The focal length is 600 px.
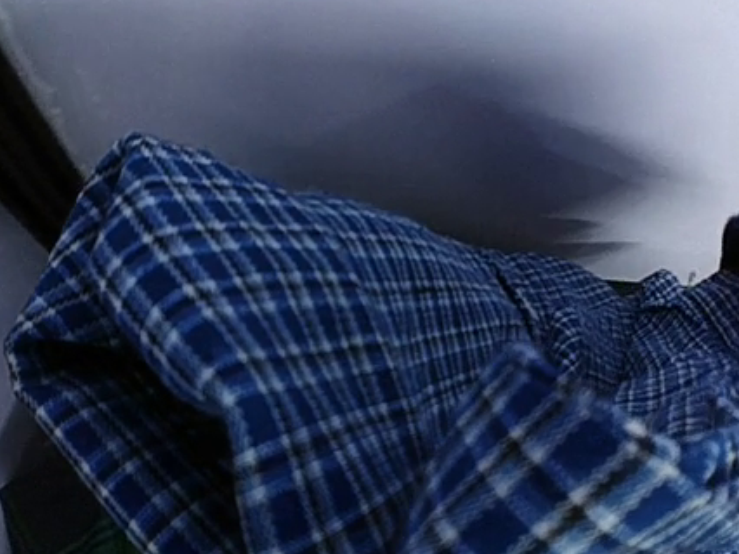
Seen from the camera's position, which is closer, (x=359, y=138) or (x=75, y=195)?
(x=359, y=138)

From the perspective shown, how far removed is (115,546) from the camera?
221 millimetres

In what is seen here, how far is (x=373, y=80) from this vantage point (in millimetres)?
222

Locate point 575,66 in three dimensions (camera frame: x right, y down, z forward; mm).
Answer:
(77, -79, 206)

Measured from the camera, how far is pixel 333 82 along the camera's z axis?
0.735ft

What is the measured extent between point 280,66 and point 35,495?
0.713 feet

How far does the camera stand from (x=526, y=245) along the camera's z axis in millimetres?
337

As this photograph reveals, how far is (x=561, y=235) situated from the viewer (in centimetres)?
32.6

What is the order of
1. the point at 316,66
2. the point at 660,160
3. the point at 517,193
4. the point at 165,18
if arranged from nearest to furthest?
the point at 165,18
the point at 316,66
the point at 660,160
the point at 517,193

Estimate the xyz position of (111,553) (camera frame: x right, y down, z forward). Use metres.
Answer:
(-0.111, 0.117, 0.220)

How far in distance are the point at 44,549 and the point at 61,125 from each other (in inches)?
7.75

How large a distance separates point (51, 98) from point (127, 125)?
1.51 inches

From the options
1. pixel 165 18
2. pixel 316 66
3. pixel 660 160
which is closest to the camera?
pixel 165 18

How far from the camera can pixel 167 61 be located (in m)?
0.213

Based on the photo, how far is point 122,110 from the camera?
0.241 meters

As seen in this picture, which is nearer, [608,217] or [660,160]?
[660,160]

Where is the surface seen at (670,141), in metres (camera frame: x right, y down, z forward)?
(0.135, -0.062, 0.240)

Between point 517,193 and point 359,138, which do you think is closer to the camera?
point 359,138

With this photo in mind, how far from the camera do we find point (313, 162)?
274 mm

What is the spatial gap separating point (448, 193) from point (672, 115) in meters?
0.115

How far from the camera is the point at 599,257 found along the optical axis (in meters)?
0.347

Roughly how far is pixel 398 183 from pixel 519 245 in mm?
94

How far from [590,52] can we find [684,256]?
18.8cm
